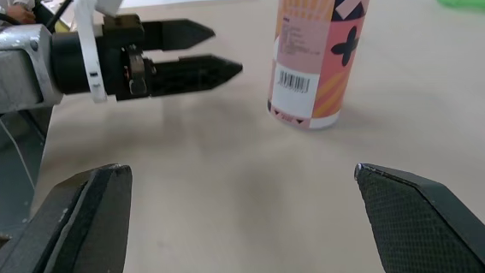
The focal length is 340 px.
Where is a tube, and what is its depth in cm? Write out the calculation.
Position in the image: (326, 30)
Edges: (276, 24), (360, 34)
Span in pixels = √((360 − 276)² + (34 − 24)²) = 85 px
Actual span ≈ 6.4 cm
Depth = focal length × actual span ÷ span in pixels = 340 × 6.4 ÷ 85 = 25.6 cm
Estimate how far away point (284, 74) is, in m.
0.278
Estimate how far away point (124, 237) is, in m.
0.090
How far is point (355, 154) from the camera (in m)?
0.264
